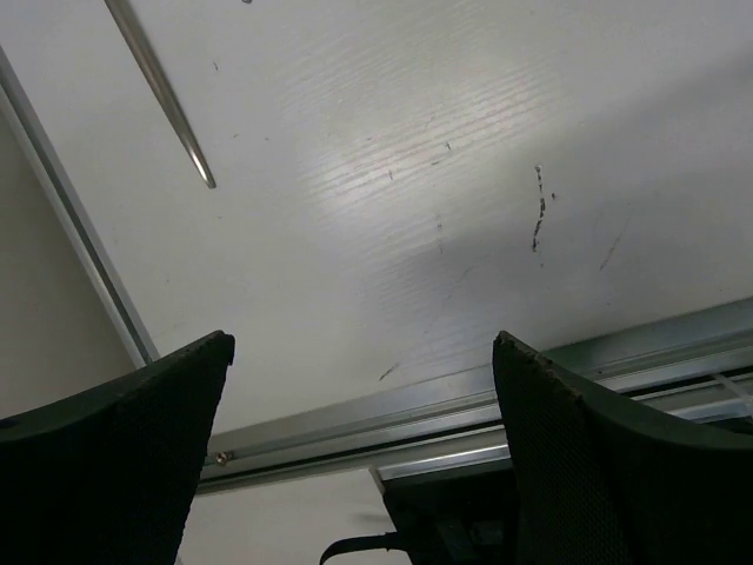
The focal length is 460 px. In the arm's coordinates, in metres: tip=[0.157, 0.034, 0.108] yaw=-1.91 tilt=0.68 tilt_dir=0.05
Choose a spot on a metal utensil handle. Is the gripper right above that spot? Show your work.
Metal utensil handle: at (159, 88)
Going straight down, the gripper lands at: (424, 269)
Offset right in the image ~ -0.153 m
Offset up in the image ~ 0.094 m
Image right, in the arm's axes = (cos(yaw), sin(yaw)) = (cos(-1.91), sin(-1.91)) = (-0.333, -0.943)
Image up, in the arm's axes = (-sin(yaw), cos(yaw)) = (0.943, -0.333)
Move = offset right * image right + offset up * image up = -0.153 * (-0.333, -0.943) + 0.094 * (0.943, -0.333) = (0.140, 0.113) m
Target = tip + move = (0.157, 0.034) + (0.140, 0.113) = (0.297, 0.147) m
Length of the move = sqrt(0.140**2 + 0.113**2) = 0.180 m
Lined up (within 0.02 m)? 0.180 >= 0.02, so no
